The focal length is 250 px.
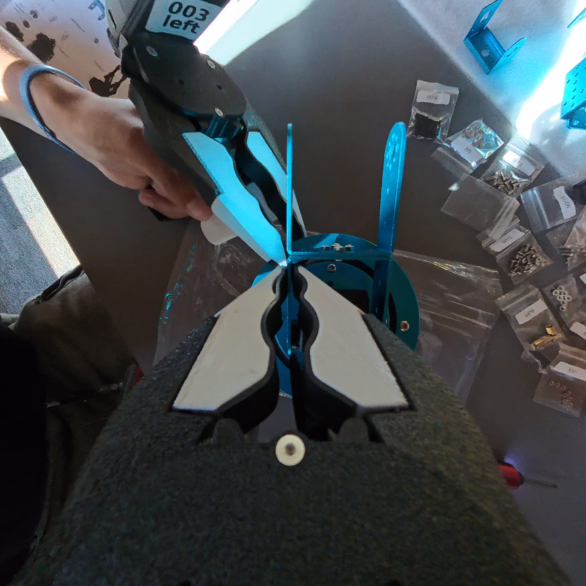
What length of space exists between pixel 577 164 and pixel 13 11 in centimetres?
61.2

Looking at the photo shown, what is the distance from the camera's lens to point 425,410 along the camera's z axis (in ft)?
0.21

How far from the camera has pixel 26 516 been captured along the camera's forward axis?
32.3cm

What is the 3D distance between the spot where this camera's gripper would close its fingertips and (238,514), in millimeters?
122

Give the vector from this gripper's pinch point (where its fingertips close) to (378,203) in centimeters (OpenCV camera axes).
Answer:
(8.6, -7.4, 9.4)

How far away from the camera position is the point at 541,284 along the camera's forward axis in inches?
9.11

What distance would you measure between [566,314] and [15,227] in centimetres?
173.6

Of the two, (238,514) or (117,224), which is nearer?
(238,514)

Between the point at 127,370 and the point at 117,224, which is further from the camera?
the point at 127,370

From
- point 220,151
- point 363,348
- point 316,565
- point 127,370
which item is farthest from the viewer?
point 127,370

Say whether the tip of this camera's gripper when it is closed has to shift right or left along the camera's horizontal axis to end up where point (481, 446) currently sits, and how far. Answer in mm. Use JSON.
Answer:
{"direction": "right", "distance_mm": 44}

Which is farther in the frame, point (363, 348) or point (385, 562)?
point (363, 348)

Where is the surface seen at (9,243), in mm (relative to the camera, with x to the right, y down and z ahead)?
(-1250, -220, 1085)

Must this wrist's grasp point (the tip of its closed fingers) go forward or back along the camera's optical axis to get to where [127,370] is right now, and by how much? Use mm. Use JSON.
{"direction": "forward", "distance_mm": 292}

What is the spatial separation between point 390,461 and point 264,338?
49 millimetres

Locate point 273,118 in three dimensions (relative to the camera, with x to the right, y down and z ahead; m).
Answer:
(-0.020, -0.183, 0.257)

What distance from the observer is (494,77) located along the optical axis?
0.24 m

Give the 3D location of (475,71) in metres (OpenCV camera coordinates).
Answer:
(0.180, -0.217, 0.242)

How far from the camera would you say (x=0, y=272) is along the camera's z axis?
1.08 m

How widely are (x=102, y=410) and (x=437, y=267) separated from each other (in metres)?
0.56

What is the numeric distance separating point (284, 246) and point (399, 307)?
0.289ft

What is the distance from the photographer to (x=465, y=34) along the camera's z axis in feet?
0.80

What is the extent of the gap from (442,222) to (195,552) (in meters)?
0.28

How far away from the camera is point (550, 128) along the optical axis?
234mm

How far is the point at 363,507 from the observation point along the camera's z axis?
0.04m

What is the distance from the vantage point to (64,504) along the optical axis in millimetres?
382

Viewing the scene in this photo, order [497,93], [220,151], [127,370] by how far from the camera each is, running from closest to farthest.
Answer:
[220,151] → [497,93] → [127,370]
